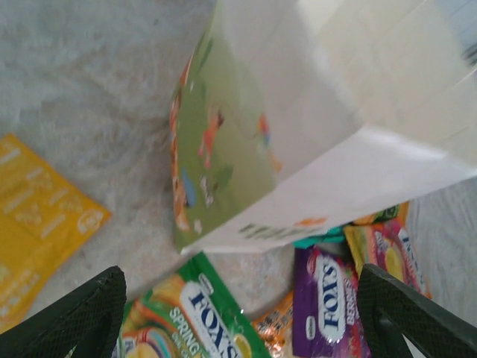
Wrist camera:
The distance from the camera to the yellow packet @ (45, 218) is 25.9 centimeters.
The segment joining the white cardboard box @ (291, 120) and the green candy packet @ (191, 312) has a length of 22.5 centimeters.
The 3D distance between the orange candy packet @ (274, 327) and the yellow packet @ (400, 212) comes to 31.4 centimeters.
